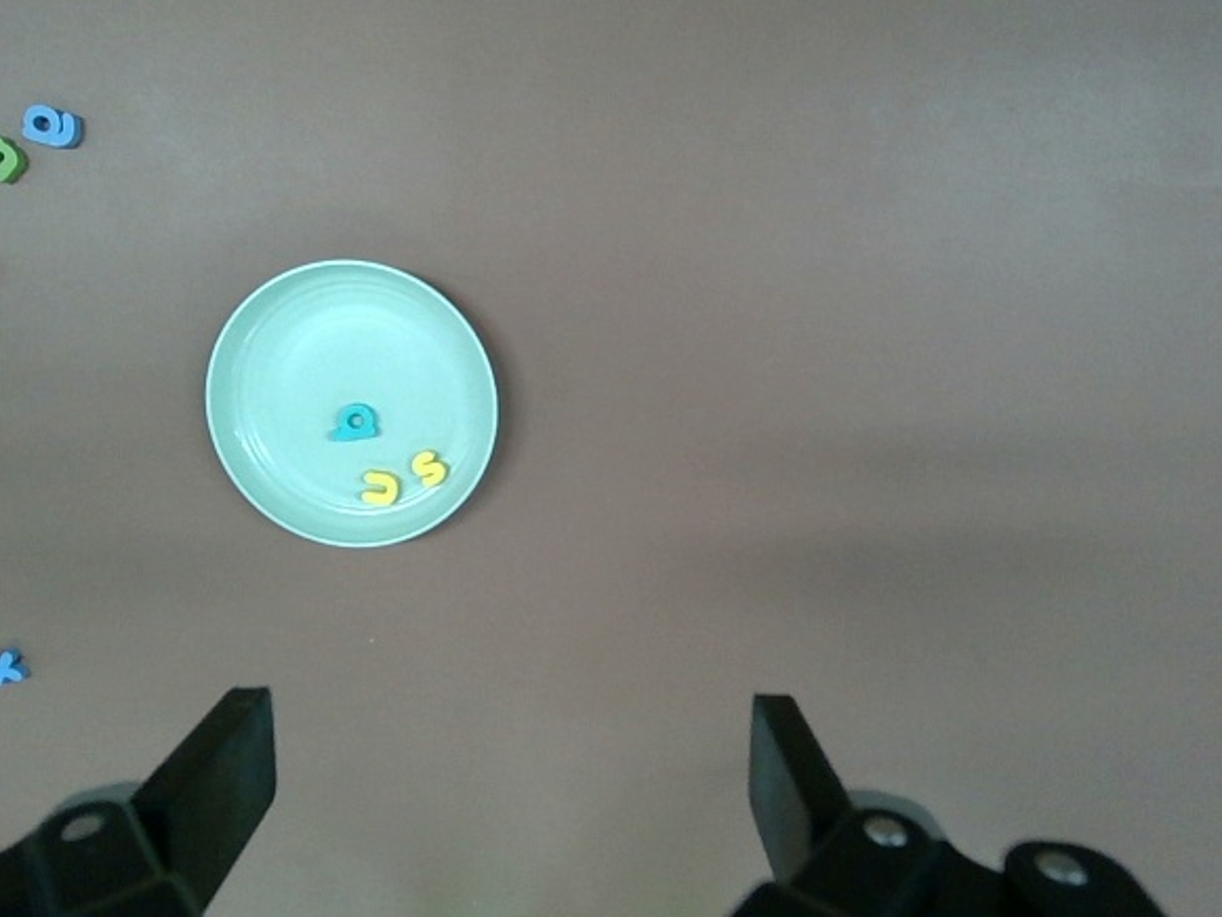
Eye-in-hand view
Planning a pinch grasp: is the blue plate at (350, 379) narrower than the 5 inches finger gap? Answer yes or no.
no
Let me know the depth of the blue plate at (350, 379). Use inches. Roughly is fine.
~22 inches
